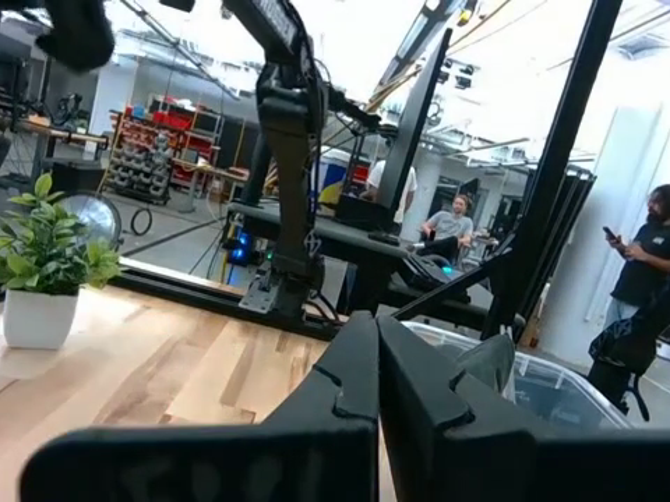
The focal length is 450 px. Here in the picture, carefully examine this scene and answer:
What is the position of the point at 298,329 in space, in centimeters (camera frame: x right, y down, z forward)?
(-6.7, 14.2, 81.5)

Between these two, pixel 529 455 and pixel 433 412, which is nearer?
pixel 529 455

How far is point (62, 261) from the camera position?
48.2cm

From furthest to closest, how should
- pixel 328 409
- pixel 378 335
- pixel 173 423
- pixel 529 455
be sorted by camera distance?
1. pixel 173 423
2. pixel 378 335
3. pixel 328 409
4. pixel 529 455

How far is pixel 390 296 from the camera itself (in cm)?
109.6

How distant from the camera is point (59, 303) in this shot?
500 mm

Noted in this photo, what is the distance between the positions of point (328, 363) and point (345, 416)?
17mm

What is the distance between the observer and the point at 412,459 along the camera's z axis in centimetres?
7.3

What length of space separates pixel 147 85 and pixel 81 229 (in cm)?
448.6

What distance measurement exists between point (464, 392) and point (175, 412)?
48.0 centimetres

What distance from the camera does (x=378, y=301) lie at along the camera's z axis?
3.614ft

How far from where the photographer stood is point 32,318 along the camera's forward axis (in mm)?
496

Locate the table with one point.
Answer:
(203, 377)

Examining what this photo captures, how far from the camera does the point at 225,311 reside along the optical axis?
31.97 inches

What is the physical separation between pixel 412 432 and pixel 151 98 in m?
4.944

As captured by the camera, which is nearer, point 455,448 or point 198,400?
point 455,448

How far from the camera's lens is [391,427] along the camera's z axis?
85 millimetres

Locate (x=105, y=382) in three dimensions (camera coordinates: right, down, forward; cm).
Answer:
(-25.5, 14.7, 50.0)
